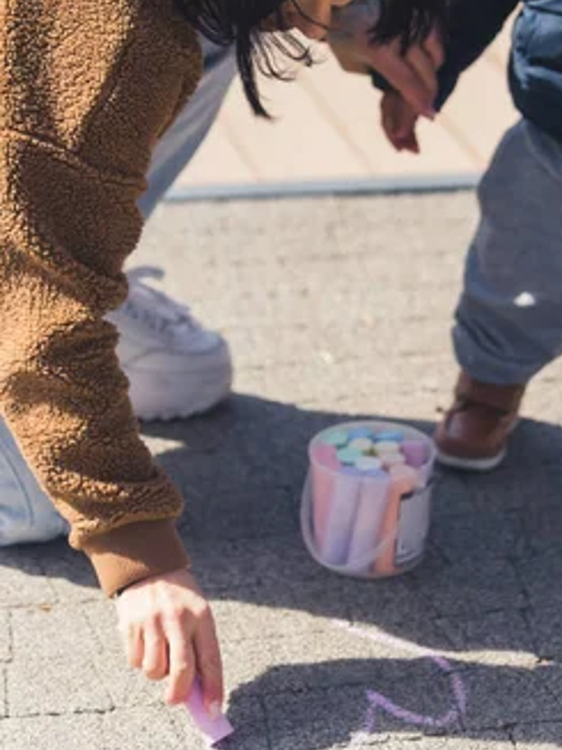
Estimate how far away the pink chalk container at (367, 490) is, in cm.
291.8
